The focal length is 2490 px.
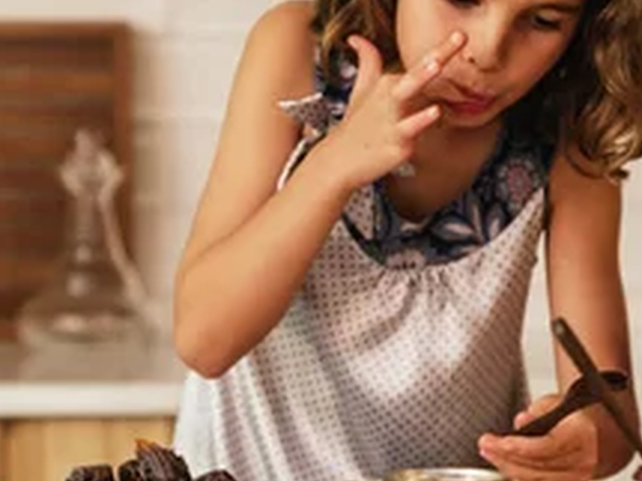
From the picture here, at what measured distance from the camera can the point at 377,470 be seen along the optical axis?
2.47 meters

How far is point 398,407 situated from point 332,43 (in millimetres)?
363

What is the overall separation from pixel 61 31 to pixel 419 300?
57.1 inches

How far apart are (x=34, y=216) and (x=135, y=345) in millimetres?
337

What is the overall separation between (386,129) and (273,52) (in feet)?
1.07

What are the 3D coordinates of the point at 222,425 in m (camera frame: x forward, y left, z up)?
(2.55, 0.10, -0.19)

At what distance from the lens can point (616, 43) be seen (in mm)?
2303

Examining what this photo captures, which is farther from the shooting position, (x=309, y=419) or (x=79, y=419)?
(x=79, y=419)

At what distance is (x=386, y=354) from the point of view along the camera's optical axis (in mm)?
2454

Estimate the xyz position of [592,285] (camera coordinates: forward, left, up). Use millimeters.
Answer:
(2429, -265, -44)

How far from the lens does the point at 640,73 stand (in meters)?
2.34

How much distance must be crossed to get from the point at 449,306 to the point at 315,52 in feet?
0.93

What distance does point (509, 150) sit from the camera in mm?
2500

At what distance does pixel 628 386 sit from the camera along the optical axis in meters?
2.14

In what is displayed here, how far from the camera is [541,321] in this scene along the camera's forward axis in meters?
3.75

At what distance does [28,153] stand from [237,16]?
0.38 meters

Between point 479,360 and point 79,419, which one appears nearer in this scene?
point 479,360

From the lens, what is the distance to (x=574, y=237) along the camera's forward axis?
96.5 inches

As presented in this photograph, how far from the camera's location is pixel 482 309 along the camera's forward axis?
2.47 meters

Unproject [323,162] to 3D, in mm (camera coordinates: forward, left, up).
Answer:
(2205, -3, 69)
